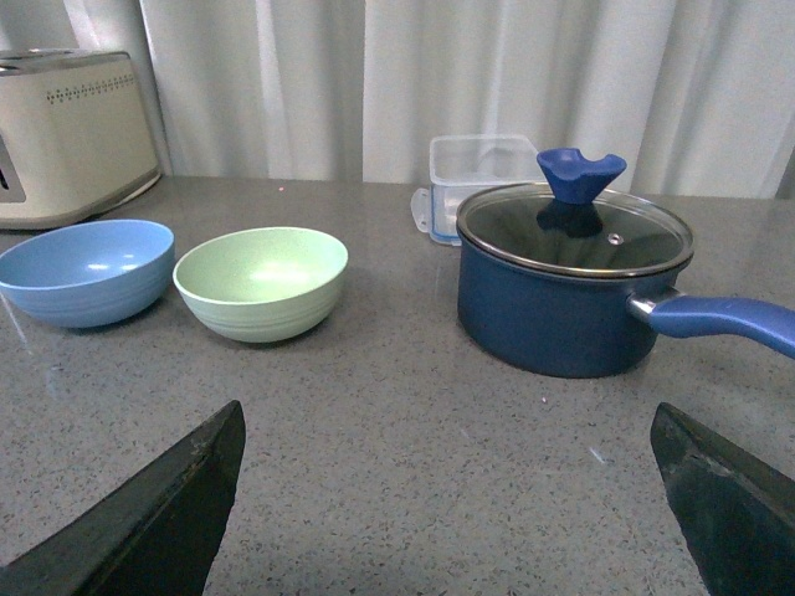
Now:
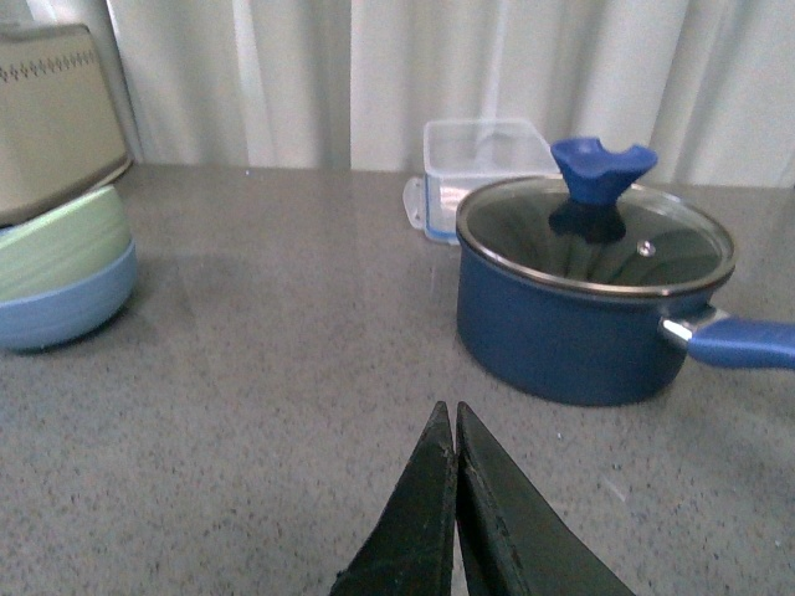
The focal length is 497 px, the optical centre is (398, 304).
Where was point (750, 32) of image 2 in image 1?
[727, 58]
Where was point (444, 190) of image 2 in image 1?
[448, 199]
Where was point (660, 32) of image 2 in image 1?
[644, 58]
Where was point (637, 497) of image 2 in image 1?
[608, 446]
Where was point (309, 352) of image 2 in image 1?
[328, 333]
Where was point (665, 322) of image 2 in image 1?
[631, 300]
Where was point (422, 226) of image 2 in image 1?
[428, 230]
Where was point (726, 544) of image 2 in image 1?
hidden
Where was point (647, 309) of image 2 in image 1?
[616, 289]
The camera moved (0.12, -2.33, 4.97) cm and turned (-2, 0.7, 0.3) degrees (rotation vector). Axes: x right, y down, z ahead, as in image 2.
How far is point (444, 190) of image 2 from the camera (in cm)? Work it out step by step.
Match in image 1: (448, 199)
Lens distortion: small
With the camera's turn undone = (448, 199) rotated by (2, -0.7, -0.3) degrees = (442, 181)
Disparity in y = 181 - 190 = -9 px, too small to triangulate
Depth: about 47.8 cm
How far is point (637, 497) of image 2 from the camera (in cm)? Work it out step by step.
Match in image 1: (608, 446)
Lens distortion: small
With the camera's turn undone = (608, 446) rotated by (2, -0.7, -0.3) degrees = (600, 426)
Disparity in y = 426 - 497 = -71 px
Pixels from centre = 426 - 304 = 122 px
Depth = (focal length * move down - pixels from centre * move ahead) / disparity = (497 * (-2.33) - 122 * 4.97) / (-71) = (-1158.01 - 606.34) / (-71) = -1764.35 / (-71) = 24.8 cm
